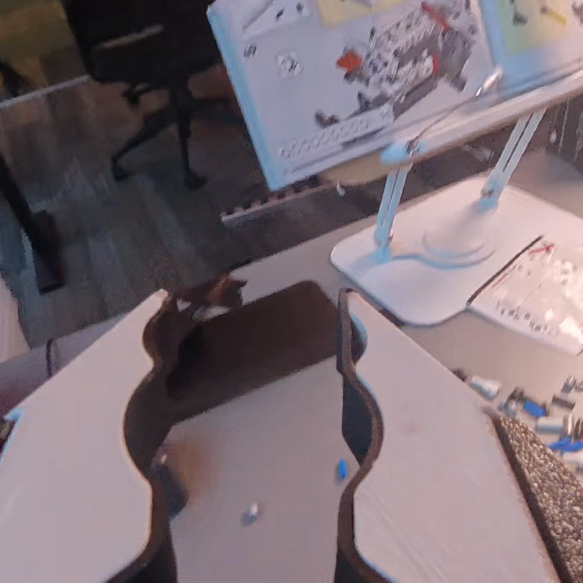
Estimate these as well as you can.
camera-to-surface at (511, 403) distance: 0.442 m
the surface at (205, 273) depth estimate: 1.853 m
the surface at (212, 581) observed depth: 0.368 m
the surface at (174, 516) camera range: 0.411 m
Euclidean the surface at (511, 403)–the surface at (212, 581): 0.261 m
